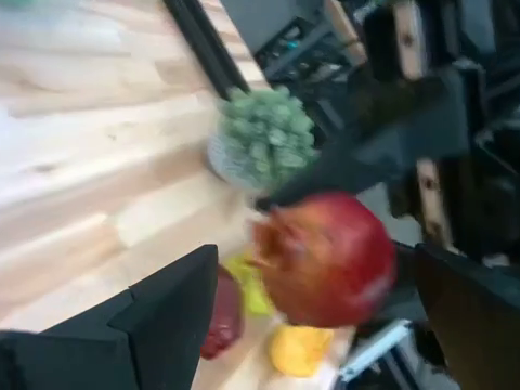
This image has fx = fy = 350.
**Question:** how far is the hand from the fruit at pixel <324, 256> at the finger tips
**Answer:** Distance is 0.6 centimeters.

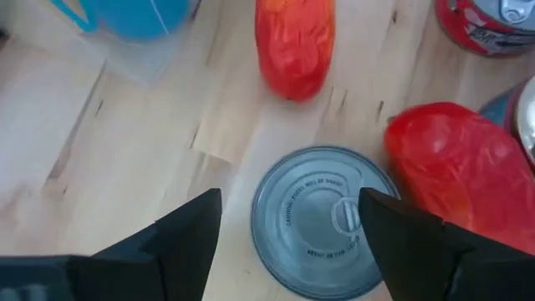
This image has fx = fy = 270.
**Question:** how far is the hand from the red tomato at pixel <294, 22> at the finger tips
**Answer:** Distance is 10.4 centimeters.

